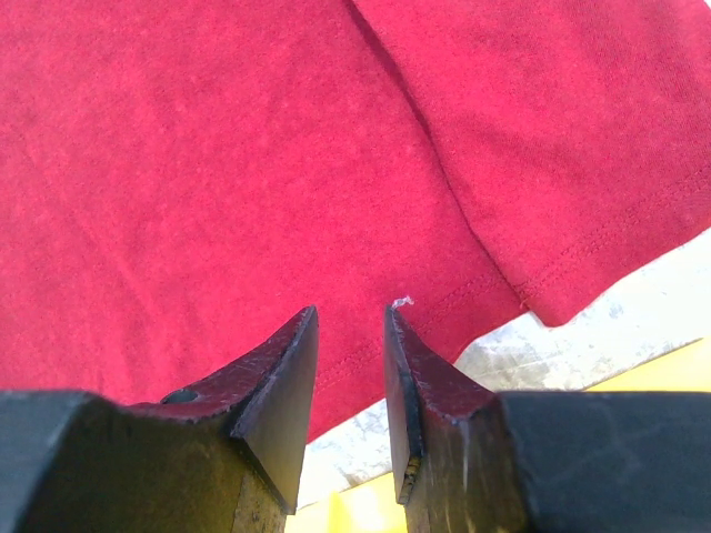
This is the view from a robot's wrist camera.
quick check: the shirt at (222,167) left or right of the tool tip left
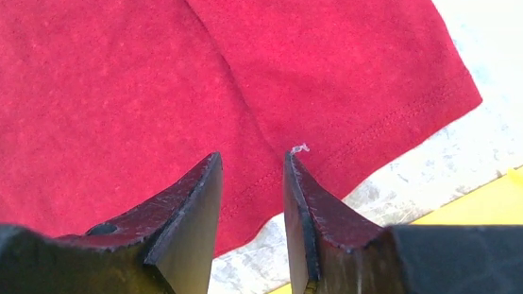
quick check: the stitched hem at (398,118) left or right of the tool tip right
